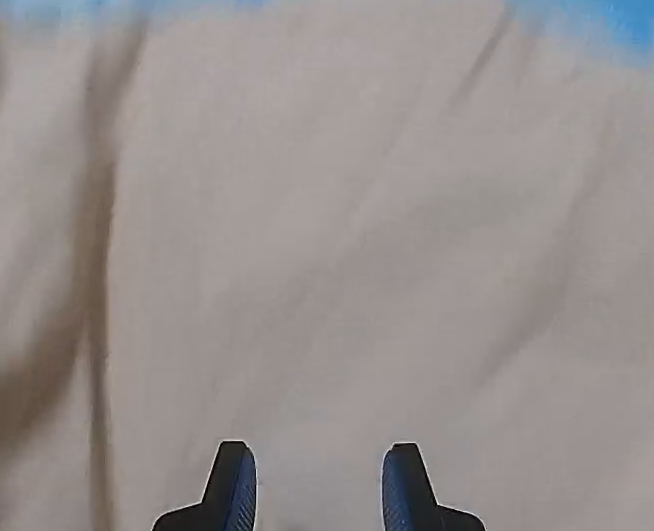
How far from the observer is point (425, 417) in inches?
8.49

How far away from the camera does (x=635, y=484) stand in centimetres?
19.7

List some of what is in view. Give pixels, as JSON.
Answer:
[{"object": "large beige garment", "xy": [411, 240]}]

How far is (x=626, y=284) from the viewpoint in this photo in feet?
0.828

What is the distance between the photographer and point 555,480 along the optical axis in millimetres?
202

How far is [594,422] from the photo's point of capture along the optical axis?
21.4 cm

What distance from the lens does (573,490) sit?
199 mm

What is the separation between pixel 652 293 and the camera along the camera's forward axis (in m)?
0.249
